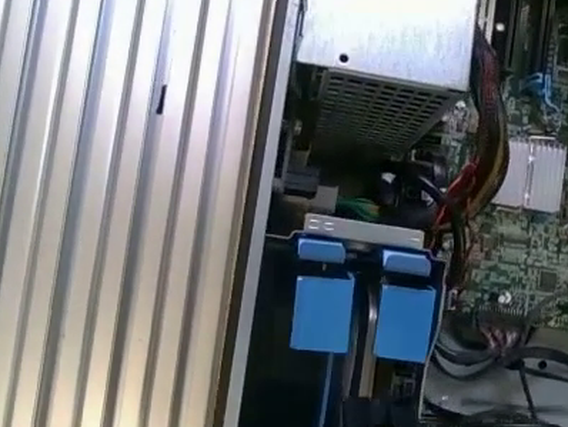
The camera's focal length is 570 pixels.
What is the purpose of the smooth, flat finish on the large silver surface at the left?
It is ridged, not smooth.
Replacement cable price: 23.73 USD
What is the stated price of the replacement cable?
23.73 USD
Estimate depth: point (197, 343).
It's roughly 36cm from the lens.
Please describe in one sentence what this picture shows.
The picture shows the inside of an opened computer, with two blue plastic parts, a metal box with a perforated panel, bundled cables and a green circuit board, beside a large ridged silver surface on the left.
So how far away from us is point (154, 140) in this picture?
37cm, roughly.
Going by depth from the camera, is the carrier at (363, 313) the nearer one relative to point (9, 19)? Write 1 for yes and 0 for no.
1
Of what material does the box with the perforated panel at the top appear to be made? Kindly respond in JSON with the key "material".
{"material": "metal"}
